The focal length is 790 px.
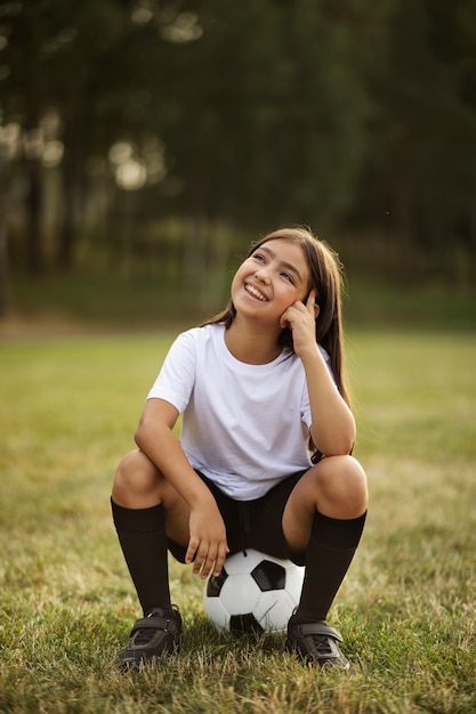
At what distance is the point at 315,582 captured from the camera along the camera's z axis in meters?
2.50

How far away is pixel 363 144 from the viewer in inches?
1091

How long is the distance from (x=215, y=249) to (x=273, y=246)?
26693mm

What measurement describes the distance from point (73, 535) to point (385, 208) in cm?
3248

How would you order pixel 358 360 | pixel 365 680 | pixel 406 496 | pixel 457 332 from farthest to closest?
1. pixel 457 332
2. pixel 358 360
3. pixel 406 496
4. pixel 365 680

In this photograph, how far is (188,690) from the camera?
2.23 metres

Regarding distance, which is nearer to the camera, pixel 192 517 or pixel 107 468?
pixel 192 517

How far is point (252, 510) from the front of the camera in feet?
8.92

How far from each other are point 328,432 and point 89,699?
1046mm

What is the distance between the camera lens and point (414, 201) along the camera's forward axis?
35281mm

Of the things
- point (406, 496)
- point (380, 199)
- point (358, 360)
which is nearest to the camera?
point (406, 496)

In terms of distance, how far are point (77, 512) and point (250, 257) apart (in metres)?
2.27

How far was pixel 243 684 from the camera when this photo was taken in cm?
228

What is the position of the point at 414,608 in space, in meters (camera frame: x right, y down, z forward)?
(0.68, 0.97, 3.02)

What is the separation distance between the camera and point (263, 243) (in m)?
2.80

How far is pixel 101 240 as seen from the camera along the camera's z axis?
29656 mm

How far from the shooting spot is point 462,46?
26344mm

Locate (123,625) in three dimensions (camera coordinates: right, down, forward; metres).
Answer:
(-0.41, 0.96, 2.82)

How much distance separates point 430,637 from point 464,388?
7.72 metres

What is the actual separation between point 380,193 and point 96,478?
108ft

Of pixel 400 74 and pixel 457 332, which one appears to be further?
pixel 400 74

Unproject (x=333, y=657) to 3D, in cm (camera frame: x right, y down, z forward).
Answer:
(29, 92, 241)

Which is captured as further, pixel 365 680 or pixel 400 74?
pixel 400 74
